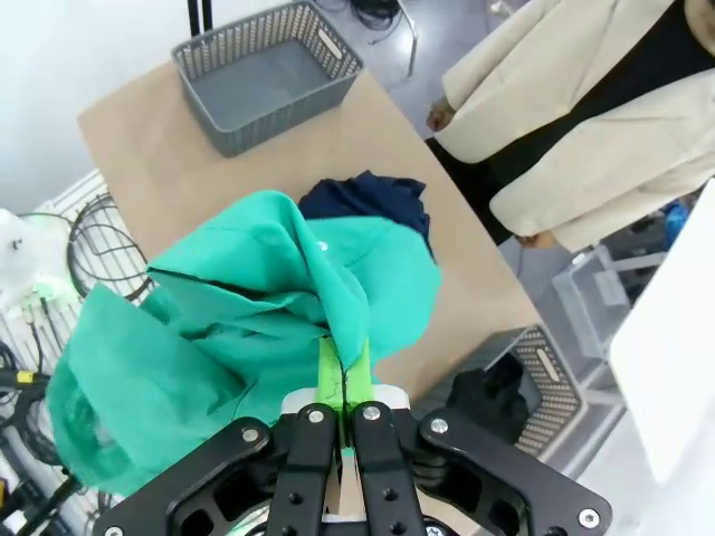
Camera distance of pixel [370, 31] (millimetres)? Close to 1916mm.
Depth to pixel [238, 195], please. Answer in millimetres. About 717mm from the camera.
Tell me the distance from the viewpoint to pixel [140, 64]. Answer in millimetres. I'd estimate 939mm.
